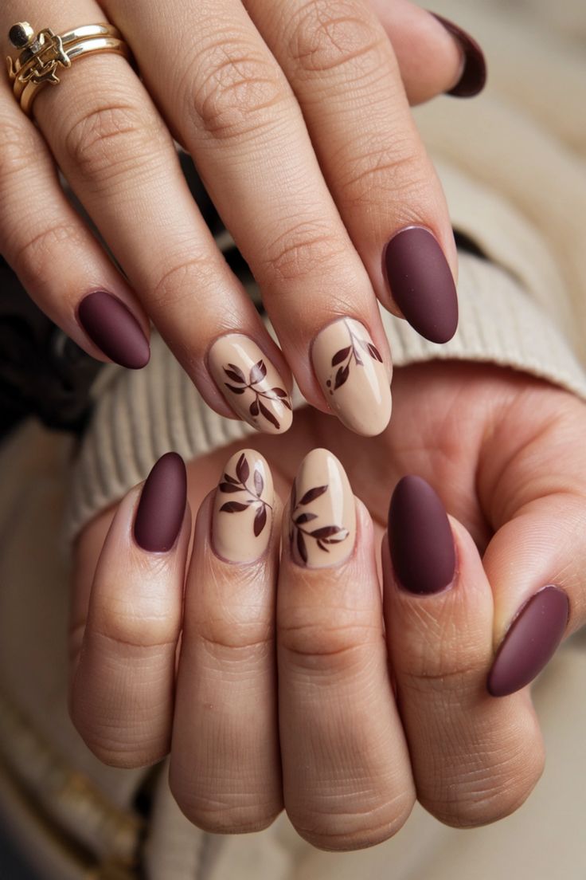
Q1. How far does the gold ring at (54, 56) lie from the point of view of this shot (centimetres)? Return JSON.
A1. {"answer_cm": 18.9}

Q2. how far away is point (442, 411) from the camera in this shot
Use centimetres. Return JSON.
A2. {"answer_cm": 21.6}

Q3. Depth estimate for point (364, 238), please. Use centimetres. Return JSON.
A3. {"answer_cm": 18.6}

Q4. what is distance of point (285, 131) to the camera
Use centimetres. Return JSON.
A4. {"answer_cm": 18.6}

